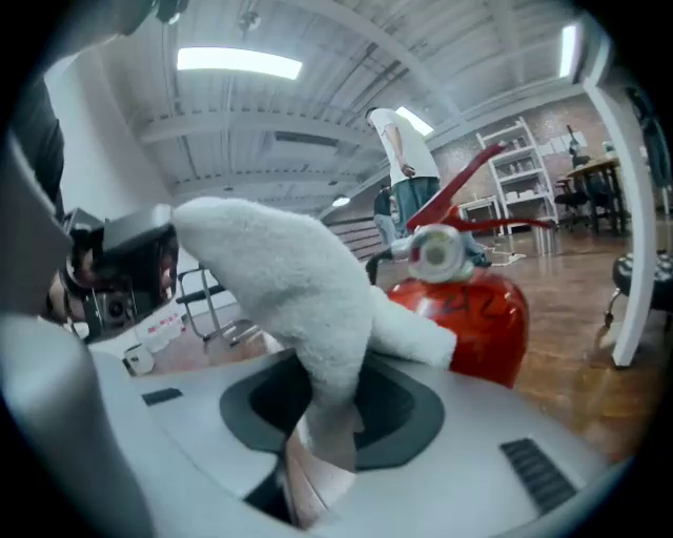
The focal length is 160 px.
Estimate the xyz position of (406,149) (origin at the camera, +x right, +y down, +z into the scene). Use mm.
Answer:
(520, -876, 961)

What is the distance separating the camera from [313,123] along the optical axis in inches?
90.81

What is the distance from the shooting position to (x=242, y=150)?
2609mm

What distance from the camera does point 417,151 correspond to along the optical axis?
0.961 meters

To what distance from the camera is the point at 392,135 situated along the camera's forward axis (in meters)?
0.929

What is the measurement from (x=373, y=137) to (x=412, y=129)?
2.998m

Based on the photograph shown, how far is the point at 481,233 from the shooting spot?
2893 mm

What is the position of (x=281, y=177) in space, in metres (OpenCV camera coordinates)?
(-1.557, -2.585, 4.033)

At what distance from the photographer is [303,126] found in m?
2.221

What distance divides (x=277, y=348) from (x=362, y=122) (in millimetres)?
4065

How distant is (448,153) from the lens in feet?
9.448

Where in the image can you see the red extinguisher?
(480, 311)

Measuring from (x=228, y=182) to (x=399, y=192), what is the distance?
13.435 feet

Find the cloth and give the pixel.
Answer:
[300,290]

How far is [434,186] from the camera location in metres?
1.056
